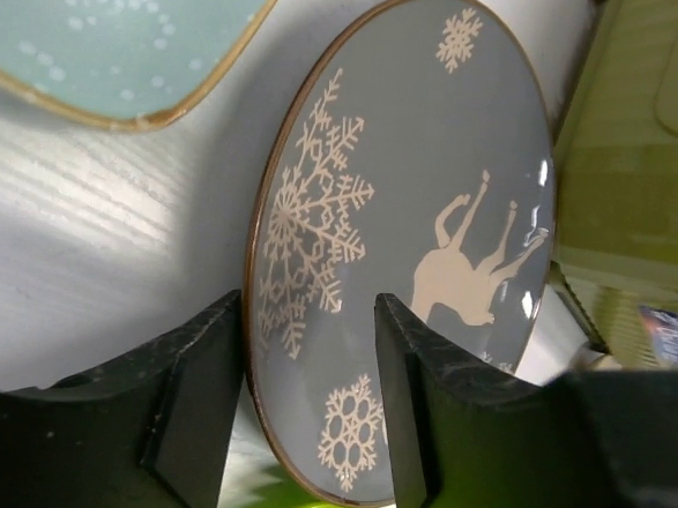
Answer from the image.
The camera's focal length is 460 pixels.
Need to know the nearer one: the bin wall located at (646,144) or the grey patterned plate located at (426,144).
Answer:
That would be the grey patterned plate.
Distance from the bin wall located at (646,144) to the grey patterned plate located at (426,144)?
Answer:
~0.129 m
Is point (621,161) or point (252,482) the nearer one?
Answer:
Point (252,482) is closest.
What's the camera's distance to point (318,309)?
Answer:
Estimated at 0.162 m.
how far between point (459,333) and point (409,363)
Answer:
Around 0.161 m.
Figure out whether point (261,361) or point (459,333) is nearer the camera.
Answer:
The closer one is point (261,361).
How far from the camera would you say point (409,363) is?
Answer:
About 0.089 m.
